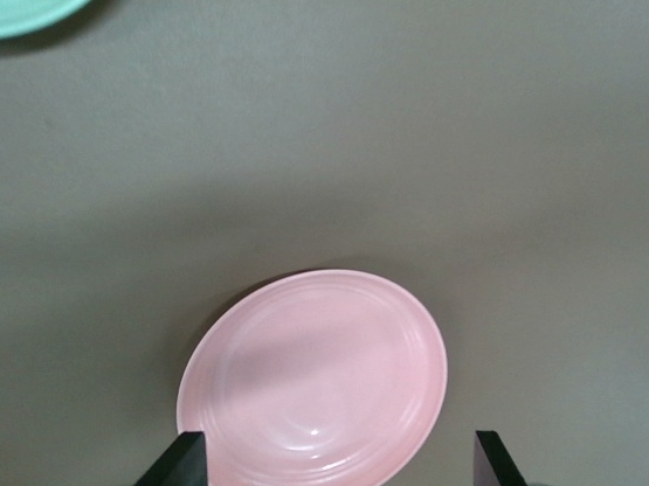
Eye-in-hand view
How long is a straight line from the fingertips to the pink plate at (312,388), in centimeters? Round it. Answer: It's 19 centimeters.
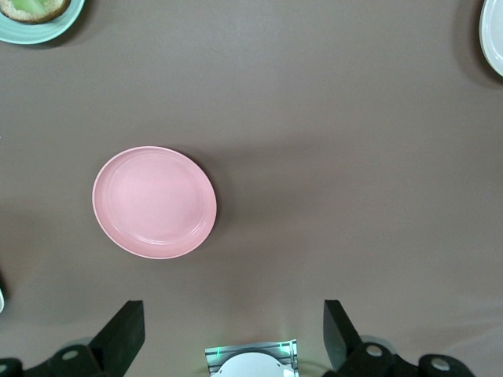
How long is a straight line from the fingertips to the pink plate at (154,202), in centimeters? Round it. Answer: It's 39 centimeters.
